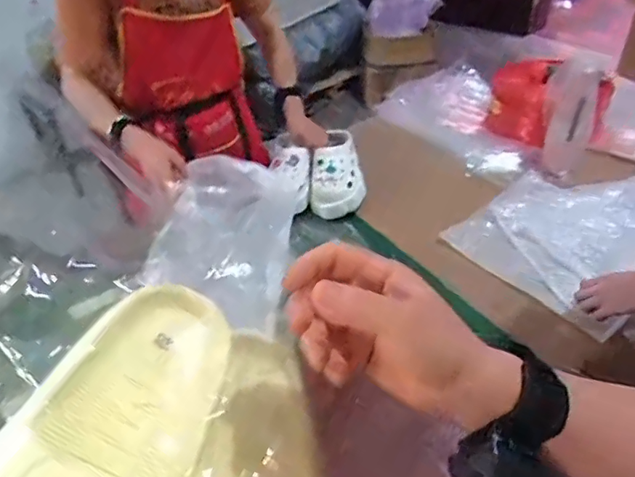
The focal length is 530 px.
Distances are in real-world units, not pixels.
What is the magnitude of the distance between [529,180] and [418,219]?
425 millimetres

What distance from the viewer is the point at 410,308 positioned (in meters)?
0.301

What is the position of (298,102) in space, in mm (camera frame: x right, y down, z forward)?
(-42, -310, 1212)

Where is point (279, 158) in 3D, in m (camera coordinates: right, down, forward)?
(-0.090, -0.189, 1.245)

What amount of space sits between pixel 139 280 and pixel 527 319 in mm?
710

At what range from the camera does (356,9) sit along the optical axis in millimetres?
2567

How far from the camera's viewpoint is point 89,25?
3.292ft

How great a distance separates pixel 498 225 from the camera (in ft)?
3.638

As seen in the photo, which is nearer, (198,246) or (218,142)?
(198,246)

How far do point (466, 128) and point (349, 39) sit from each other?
3.905ft

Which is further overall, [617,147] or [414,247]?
[414,247]

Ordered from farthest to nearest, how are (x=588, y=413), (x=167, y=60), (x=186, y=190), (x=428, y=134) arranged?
(x=428, y=134) → (x=167, y=60) → (x=186, y=190) → (x=588, y=413)

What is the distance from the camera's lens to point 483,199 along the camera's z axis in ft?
4.478

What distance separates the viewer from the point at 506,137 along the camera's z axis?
129.8 cm

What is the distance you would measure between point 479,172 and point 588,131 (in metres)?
0.265

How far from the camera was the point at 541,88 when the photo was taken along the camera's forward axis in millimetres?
1361

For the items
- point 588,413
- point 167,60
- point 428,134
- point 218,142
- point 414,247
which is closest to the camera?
point 588,413

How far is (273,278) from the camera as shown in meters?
0.968

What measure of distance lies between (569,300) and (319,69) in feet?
6.287

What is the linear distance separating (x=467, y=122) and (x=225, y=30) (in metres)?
0.655

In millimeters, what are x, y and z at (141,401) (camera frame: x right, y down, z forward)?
(-99, 91, 298)

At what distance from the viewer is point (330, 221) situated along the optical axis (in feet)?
3.776

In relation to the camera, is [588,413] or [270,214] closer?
[588,413]
